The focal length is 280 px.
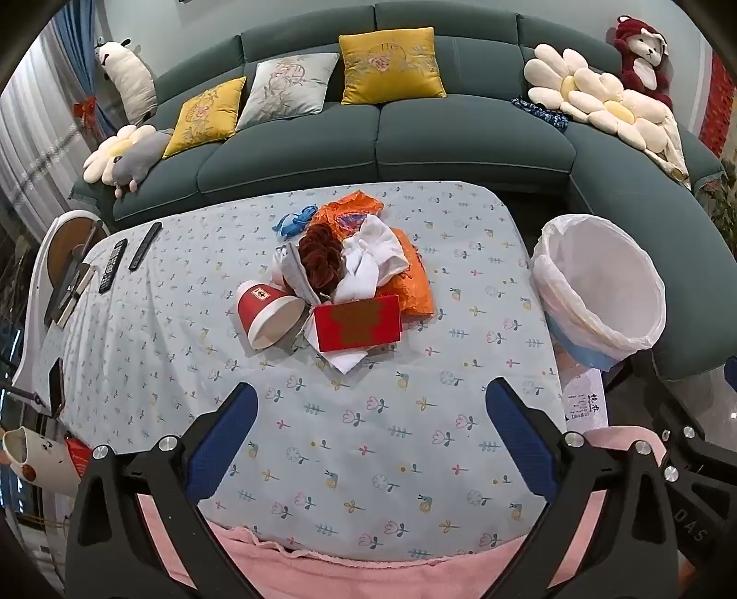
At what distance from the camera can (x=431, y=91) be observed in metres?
0.895

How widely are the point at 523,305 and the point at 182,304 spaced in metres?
0.527

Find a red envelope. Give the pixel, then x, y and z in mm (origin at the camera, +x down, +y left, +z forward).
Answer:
[358,323], at (25, 12, 299)

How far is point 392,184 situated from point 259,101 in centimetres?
91.4

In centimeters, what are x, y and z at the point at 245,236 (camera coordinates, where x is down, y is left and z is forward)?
(-11.8, 23.2, 48.7)

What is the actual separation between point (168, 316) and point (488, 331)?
0.495 metres

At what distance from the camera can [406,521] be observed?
0.699ft

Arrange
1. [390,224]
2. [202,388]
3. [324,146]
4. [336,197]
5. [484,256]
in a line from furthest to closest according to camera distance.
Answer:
[324,146] > [336,197] > [390,224] > [484,256] > [202,388]

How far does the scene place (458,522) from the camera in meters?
0.205

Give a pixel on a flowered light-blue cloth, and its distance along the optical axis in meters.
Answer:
(369,438), 0.270 meters

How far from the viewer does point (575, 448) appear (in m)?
0.059

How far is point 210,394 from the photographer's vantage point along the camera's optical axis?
313mm

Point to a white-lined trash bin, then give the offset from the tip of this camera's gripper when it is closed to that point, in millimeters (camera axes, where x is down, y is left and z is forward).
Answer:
[604, 290], offset (-51, -468, 293)

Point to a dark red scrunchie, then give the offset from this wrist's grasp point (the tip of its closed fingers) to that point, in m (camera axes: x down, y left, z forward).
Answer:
[323,256], offset (-0.081, 0.050, 0.171)

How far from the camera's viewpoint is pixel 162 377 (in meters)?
0.331

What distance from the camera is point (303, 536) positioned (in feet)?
0.688

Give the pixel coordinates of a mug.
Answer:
(37, 461)

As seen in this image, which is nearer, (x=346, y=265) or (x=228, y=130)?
(x=346, y=265)

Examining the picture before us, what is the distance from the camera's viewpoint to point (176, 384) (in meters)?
0.324

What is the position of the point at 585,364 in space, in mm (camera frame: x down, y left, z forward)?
(88, -288, 291)

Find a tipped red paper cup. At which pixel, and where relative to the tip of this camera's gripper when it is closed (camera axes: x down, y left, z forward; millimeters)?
[270, 314], offset (-17, 119, 195)

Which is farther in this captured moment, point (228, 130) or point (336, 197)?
point (228, 130)

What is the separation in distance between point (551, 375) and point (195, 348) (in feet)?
1.561
